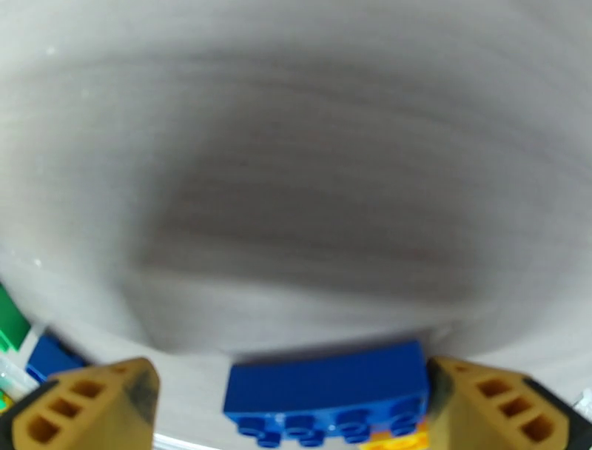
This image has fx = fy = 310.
Quick one: depth of the blue brick at (325, 380)?
Answer:
Roughly 8.1 cm.
What's the distance from my viewpoint to pixel (166, 374)?
Answer:
It's roughly 10.8 cm from the lens.
Tell me how far into the scene pixel (284, 247) sits, measured from the camera.
Answer:
About 6.6 cm from the camera.
What is the direct line distance between pixel (468, 307) and the blue brick at (325, 380)?
Answer:
Around 4.6 cm, point to point.
Which one's further back, pixel (468, 307) or pixel (521, 151)?
Answer:
Pixel (468, 307) is more distant.
